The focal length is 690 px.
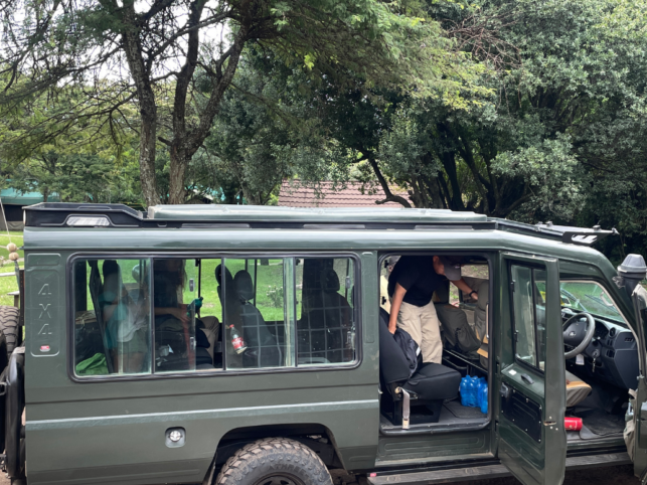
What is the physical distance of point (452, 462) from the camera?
17.4ft

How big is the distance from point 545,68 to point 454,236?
1241 cm

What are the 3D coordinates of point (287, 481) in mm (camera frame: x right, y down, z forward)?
(-260, 1718, 4852)

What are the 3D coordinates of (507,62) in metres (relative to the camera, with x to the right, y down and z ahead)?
(4.37, -4.25, 16.50)

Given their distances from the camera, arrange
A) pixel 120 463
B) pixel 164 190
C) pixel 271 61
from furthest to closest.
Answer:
pixel 164 190 → pixel 271 61 → pixel 120 463

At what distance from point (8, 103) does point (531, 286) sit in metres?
10.3

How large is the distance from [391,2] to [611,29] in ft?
26.3

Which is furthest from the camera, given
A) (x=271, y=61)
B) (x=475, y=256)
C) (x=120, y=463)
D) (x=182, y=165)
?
(x=271, y=61)

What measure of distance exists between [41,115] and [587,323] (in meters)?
10.9

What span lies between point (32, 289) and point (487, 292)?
3.46 m

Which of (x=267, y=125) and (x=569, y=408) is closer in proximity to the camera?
(x=569, y=408)

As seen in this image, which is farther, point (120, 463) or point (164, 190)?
point (164, 190)

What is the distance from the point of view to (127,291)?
15.1 feet

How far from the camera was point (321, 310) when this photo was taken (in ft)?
16.4

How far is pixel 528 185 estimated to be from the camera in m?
18.3

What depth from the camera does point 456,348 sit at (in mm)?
6430

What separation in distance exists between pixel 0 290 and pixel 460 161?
49.2 ft

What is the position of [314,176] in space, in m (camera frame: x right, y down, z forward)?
(-0.23, -1.69, 17.90)

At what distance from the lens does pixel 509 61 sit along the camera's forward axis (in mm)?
16452

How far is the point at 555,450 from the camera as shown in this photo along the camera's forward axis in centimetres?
457

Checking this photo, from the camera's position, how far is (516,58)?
54.2ft

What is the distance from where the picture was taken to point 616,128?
1728cm

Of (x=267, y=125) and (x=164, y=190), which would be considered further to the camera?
(x=164, y=190)
